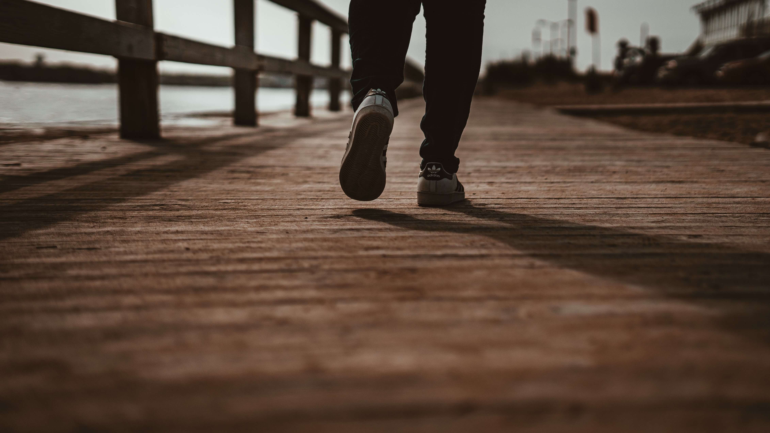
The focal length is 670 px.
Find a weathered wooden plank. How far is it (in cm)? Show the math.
Pixel: (206, 53)
Endpoints: (159, 45), (258, 61)
Apparent size = √((258 - 159)² + (61 - 45)²) = 100 px
Physical size ≈ 52.7 cm
Depth = focal length · physical size / apparent size = 670 · 52.7 / 100 = 353.1 cm
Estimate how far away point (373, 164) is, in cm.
201.8
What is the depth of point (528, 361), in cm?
144.0
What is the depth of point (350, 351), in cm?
145.5
